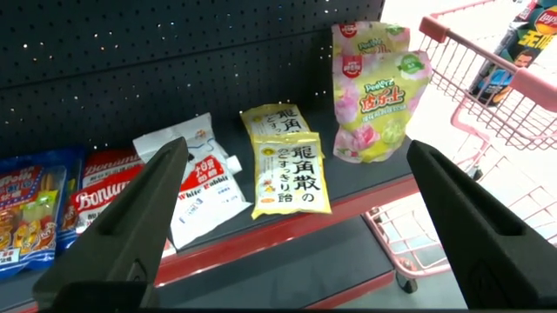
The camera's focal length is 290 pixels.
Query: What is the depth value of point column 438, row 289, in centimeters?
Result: Estimated at 88.9 centimeters.
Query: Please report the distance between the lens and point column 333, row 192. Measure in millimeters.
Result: Roughly 527 millimeters.
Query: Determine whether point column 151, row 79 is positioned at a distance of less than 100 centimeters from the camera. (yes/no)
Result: yes
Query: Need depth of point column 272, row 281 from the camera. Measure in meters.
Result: Depth: 0.805 meters.
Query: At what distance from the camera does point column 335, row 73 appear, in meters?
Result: Looks like 0.480 meters.
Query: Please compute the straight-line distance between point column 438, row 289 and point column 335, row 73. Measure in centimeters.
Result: Close to 79.3 centimeters.
